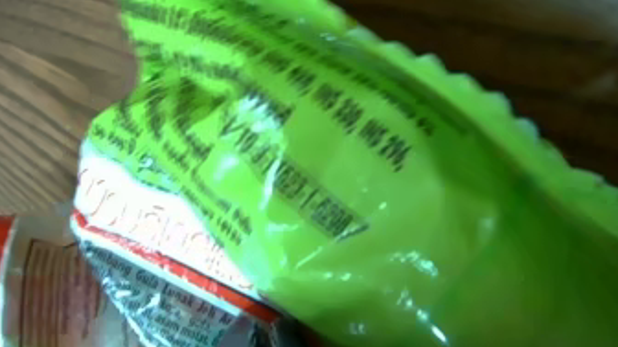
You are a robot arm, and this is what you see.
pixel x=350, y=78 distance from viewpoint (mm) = 68
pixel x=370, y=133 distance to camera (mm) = 65
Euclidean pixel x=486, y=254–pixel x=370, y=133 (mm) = 17
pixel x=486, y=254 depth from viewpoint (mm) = 64
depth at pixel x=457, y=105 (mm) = 71
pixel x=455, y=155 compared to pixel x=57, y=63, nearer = pixel x=455, y=155
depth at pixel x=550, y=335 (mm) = 64
